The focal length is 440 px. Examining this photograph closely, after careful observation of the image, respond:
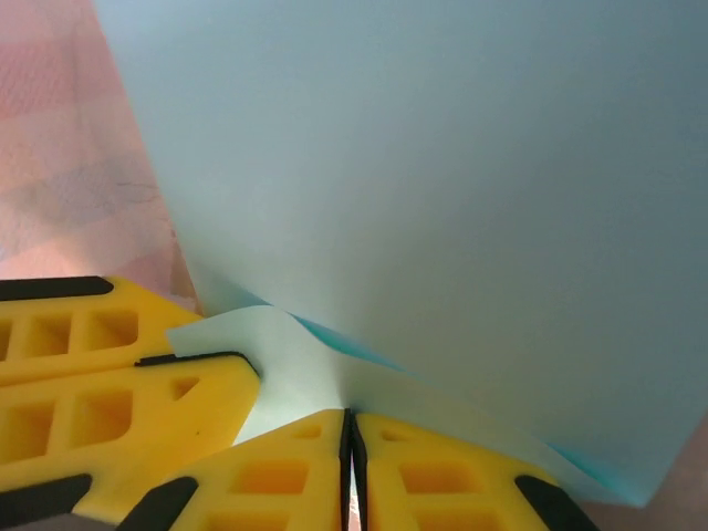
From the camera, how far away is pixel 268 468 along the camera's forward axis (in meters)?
0.069

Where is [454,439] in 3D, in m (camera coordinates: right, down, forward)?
(0.018, 0.029, 0.073)

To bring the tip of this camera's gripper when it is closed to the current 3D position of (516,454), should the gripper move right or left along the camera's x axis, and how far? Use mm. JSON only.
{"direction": "right", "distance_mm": 24}

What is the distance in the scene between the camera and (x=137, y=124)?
84mm

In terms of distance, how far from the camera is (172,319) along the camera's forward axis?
3.90 inches

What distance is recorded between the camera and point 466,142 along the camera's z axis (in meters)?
0.047

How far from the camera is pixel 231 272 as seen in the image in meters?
0.091

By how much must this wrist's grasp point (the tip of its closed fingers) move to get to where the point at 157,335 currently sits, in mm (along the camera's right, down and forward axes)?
(-44, -20, 2)

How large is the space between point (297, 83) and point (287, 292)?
0.128 ft

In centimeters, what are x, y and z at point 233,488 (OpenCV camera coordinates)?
(-1.6, 3.1, 6.1)

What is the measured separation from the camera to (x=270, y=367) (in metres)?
0.100

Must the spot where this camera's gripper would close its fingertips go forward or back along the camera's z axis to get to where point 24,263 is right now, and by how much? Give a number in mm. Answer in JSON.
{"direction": "forward", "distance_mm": 133}

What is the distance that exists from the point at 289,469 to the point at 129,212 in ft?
0.262

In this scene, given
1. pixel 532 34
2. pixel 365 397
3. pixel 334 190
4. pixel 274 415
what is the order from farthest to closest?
1. pixel 274 415
2. pixel 365 397
3. pixel 334 190
4. pixel 532 34

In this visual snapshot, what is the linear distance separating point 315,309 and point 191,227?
0.034 m

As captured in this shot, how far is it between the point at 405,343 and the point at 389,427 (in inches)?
0.78

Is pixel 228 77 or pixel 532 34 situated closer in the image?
pixel 532 34

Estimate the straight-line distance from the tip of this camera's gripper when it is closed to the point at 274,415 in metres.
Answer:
0.028

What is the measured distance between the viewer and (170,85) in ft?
0.237

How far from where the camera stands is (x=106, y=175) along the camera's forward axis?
111mm

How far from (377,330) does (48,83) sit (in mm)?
103

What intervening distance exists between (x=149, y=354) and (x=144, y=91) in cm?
5.2

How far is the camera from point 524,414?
6.1 cm

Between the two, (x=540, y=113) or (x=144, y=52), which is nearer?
(x=540, y=113)

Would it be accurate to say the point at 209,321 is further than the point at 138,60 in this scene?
Yes

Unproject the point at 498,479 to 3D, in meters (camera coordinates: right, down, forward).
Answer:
(0.021, 0.030, 0.061)

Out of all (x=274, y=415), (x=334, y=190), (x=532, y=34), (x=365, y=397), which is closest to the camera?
(x=532, y=34)
